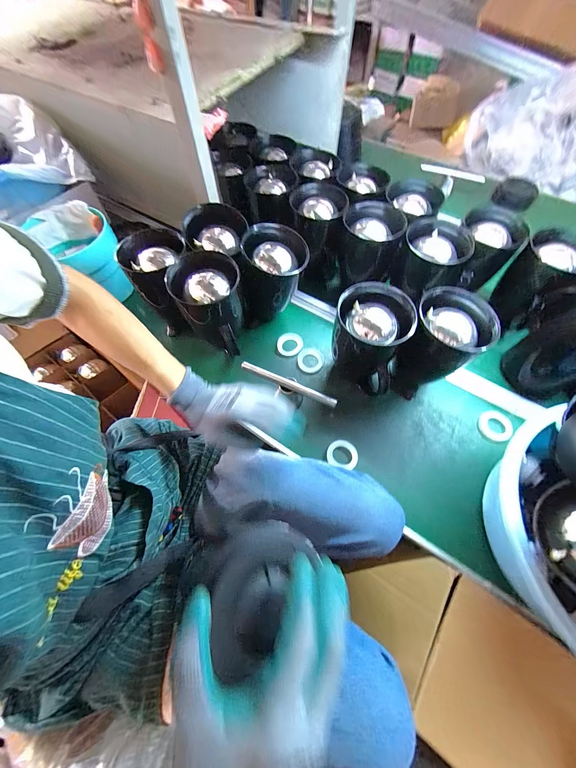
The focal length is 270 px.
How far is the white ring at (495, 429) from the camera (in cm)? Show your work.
Edges: (477, 427), (513, 427)
Actual size ≈ 7.4 cm
Size in pixels = 513 − 477 = 36 px
Depth = focal length × actual size / size in pixels = 270 × 7.4 / 36 = 55.5 cm
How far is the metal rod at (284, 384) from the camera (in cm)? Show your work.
Edges: (241, 366), (337, 404)
Actual size ≈ 20.3 cm
Size in pixels = √((337 − 241)² + (404 − 366)²) = 103 px
Depth = focal length × actual size / size in pixels = 270 × 20.3 / 103 = 53.2 cm
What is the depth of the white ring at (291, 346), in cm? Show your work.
Edges: (276, 345), (303, 345)
Actual size ≈ 6.5 cm
Size in pixels = 303 − 276 = 27 px
Depth = focal length × actual size / size in pixels = 270 × 6.5 / 27 = 65.0 cm
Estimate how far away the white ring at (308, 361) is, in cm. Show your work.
Edges: (296, 361), (323, 361)
Actual size ≈ 6.2 cm
Size in pixels = 323 − 296 = 27 px
Depth = focal length × actual size / size in pixels = 270 × 6.2 / 27 = 62.0 cm
